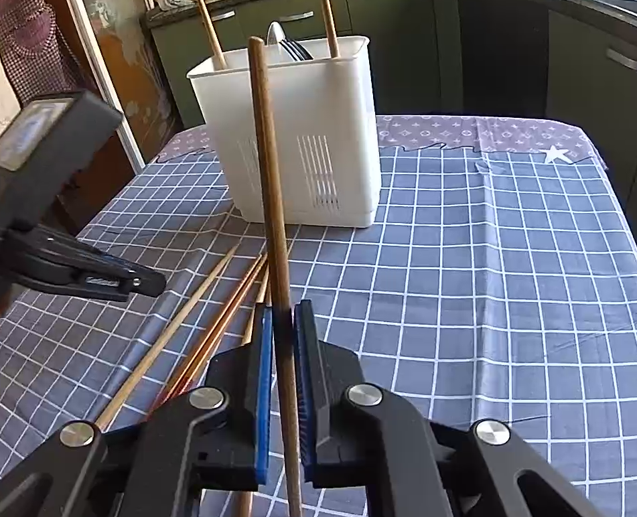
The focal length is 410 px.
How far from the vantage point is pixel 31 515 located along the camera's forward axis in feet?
0.155

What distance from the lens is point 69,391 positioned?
0.908ft

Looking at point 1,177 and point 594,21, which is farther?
point 594,21

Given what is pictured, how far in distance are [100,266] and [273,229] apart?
0.386 ft

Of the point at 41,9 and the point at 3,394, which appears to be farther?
the point at 41,9

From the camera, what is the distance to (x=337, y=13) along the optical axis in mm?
1557

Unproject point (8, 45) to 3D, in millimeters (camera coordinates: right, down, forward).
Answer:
(-975, -662, 901)

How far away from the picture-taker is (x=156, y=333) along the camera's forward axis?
1.025 ft

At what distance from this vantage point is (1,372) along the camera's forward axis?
11.54 inches

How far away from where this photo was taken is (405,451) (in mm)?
67

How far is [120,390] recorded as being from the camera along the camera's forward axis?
0.884 feet

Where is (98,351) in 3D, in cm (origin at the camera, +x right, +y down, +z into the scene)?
(-18.2, 8.3, 30.5)

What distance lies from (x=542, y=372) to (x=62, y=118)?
12.39 inches

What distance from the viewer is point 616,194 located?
2.563ft

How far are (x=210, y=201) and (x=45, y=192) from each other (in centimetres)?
28.1

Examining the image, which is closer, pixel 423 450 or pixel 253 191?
pixel 423 450

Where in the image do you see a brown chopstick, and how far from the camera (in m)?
(270, 179), 0.129 m

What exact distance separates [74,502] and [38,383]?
31.4cm
